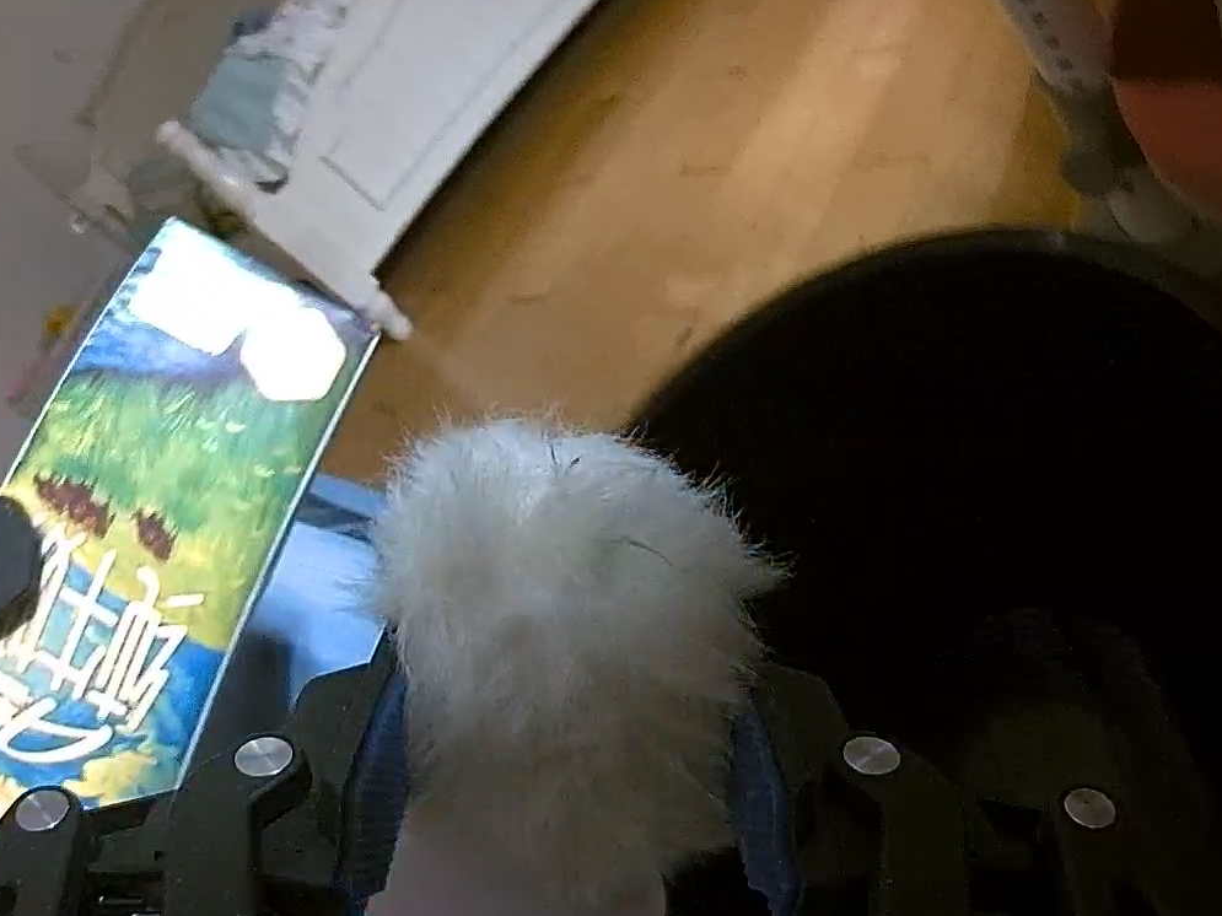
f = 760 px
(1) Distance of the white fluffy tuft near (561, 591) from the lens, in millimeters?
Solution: Maybe 95 millimeters.
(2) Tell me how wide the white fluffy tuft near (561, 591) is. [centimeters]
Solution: Somewhere near 5 centimeters.
